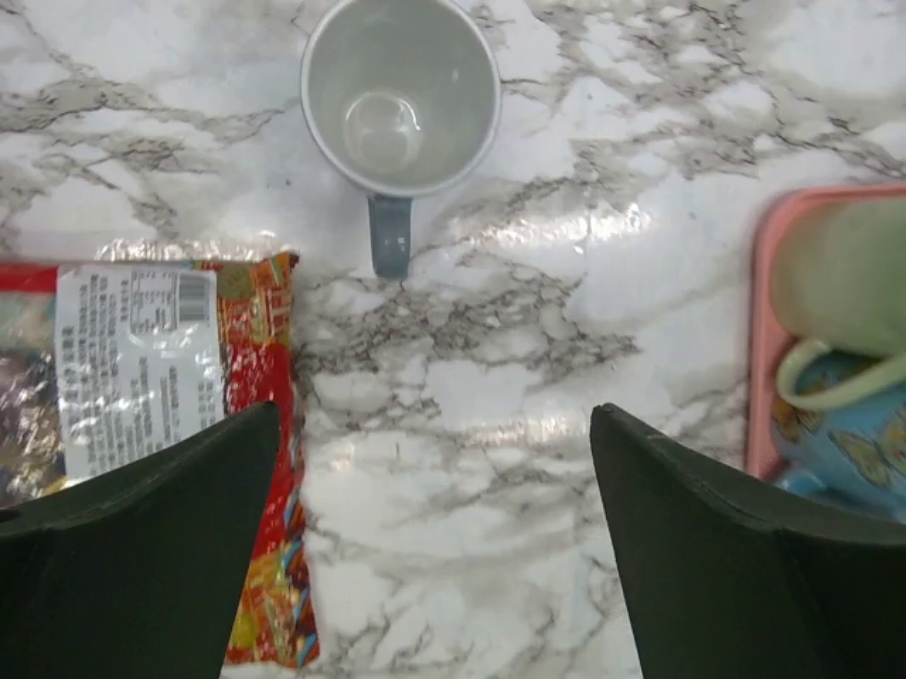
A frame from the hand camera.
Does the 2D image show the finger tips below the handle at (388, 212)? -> yes
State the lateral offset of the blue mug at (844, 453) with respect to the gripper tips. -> right 21.6 cm
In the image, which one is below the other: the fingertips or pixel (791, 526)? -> pixel (791, 526)
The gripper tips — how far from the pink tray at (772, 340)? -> 27.3 cm
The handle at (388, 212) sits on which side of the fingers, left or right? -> left
